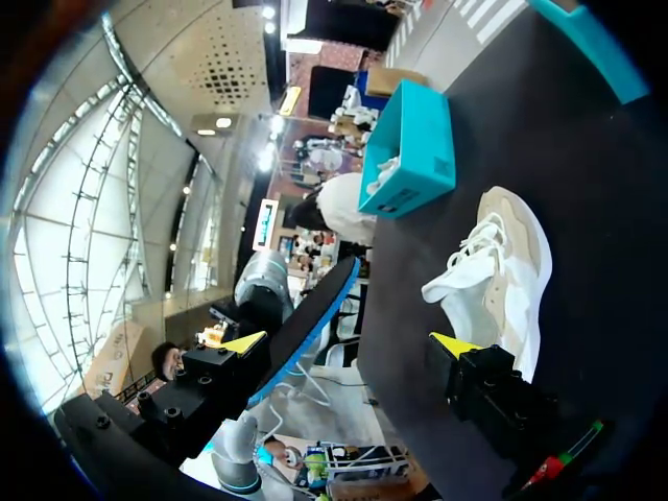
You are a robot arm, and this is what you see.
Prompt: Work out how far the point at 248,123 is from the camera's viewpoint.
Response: I'd estimate 530.7 centimetres.

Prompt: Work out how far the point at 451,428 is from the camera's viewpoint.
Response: I'd estimate 28.5 centimetres.

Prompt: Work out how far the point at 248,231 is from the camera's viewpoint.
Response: I'd estimate 677.9 centimetres.

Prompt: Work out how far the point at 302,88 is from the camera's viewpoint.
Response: I'd estimate 478.3 centimetres.

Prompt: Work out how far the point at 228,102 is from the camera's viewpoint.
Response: I'd estimate 464.6 centimetres.

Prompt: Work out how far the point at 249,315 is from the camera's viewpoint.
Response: I'd estimate 26.4 centimetres.

